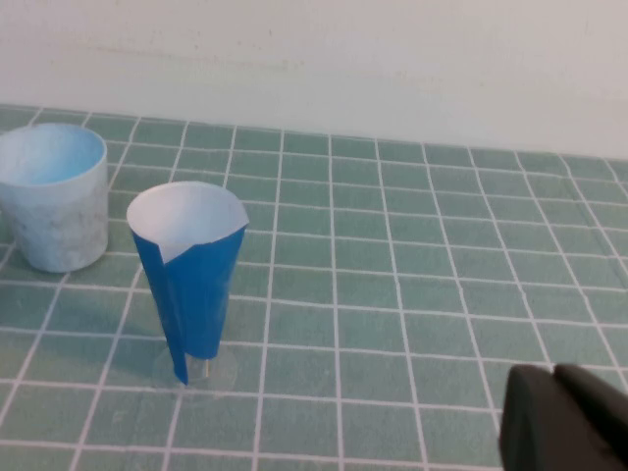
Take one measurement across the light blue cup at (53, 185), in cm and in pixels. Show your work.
Actual span ~ 10.8 cm
Edges: (53, 124), (53, 271)
Span in the image = 271 - 124 = 147 px
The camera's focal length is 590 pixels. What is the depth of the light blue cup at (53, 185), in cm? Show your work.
Distance from the camera = focal length * actual span / span in the image = 590 * 10.8 / 147 = 43.3 cm
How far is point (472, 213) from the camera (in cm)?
55.2
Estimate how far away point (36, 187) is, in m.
0.38
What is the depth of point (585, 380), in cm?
10.3
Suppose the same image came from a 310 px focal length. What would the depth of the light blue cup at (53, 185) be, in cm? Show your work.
Distance from the camera = focal length * actual span / span in the image = 310 * 10.8 / 147 = 22.8 cm
